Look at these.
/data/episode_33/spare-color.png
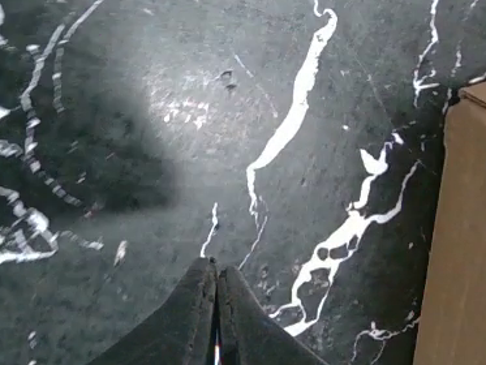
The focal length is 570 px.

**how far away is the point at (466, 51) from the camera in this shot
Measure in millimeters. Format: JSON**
{"estimate_mm": 175}

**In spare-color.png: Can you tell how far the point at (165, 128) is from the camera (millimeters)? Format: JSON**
{"estimate_mm": 152}

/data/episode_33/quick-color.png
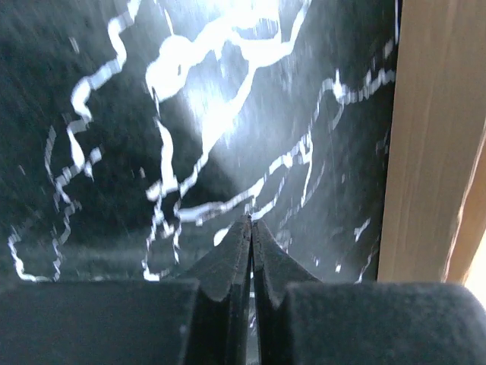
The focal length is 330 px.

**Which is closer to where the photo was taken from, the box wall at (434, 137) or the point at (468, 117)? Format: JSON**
{"estimate": "point at (468, 117)"}

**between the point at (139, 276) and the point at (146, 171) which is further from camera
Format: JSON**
{"estimate": "point at (139, 276)"}

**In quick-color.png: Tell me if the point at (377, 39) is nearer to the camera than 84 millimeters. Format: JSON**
{"estimate": false}

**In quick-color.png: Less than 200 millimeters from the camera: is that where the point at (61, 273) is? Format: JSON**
{"estimate": true}

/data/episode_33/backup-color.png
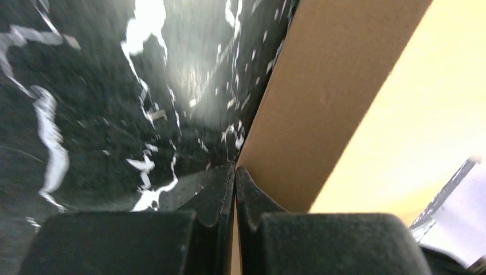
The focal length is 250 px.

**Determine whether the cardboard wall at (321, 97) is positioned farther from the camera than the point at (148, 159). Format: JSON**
{"estimate": false}

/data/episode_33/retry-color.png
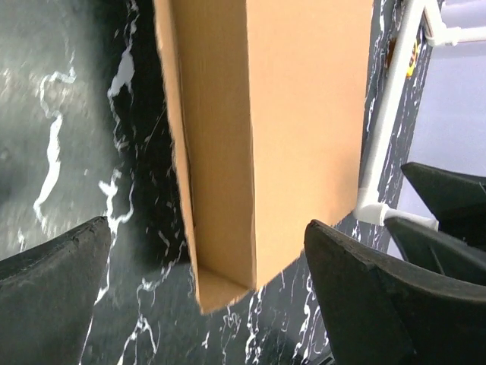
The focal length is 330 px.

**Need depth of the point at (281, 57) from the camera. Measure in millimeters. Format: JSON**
{"estimate_mm": 203}

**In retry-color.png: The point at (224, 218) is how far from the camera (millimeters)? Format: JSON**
{"estimate_mm": 225}

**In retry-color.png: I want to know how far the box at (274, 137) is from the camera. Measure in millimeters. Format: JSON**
{"estimate_mm": 214}

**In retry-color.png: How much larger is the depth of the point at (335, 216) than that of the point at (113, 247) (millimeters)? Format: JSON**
{"estimate_mm": 115}

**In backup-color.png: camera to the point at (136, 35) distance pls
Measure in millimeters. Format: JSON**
{"estimate_mm": 96}

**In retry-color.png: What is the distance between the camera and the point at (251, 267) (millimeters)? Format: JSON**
{"estimate_mm": 227}

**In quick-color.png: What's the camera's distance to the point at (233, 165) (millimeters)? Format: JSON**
{"estimate_mm": 143}

